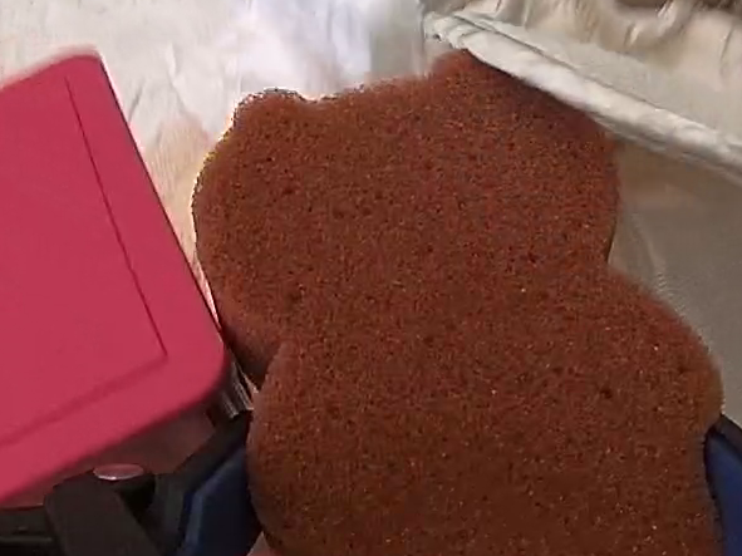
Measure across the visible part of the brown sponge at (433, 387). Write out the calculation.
True size ≈ 6.1 cm
Edges: (251, 429), (688, 330)
Size in pixels = √((688 − 251)² + (429 − 330)²) = 448 px
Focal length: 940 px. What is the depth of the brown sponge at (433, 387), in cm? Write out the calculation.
Depth = focal length × true size / size in pixels = 940 × 6.1 / 448 = 12.8 cm
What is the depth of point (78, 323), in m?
0.156
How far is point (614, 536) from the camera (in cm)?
11.7
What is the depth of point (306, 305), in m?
0.130
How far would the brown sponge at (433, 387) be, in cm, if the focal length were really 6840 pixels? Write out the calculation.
Depth = focal length × true size / size in pixels = 6840 × 6.1 / 448 = 93.1 cm
